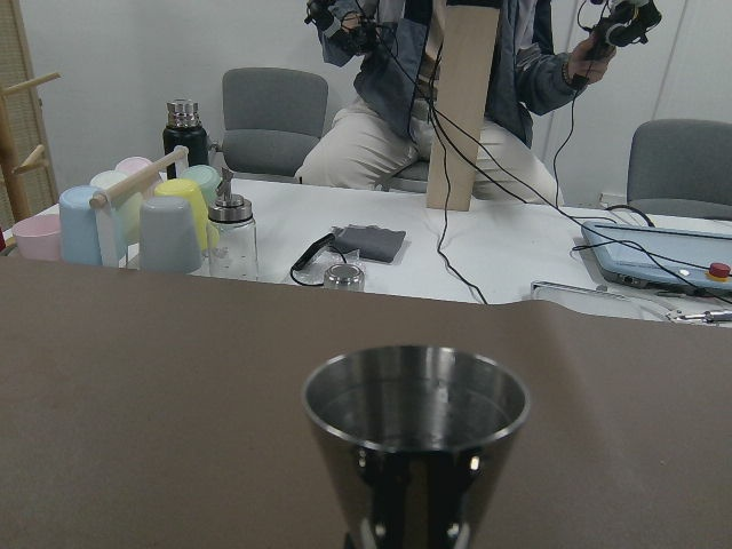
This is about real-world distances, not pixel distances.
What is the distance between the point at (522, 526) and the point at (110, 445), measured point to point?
~27.7 cm
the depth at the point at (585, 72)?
123.1 cm from the camera.
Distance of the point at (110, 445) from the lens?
Its depth is about 36.5 cm.
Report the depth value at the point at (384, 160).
I'd estimate 139.3 cm.
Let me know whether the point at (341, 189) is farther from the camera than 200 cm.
no
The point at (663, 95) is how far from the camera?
Roughly 222.4 cm from the viewpoint.
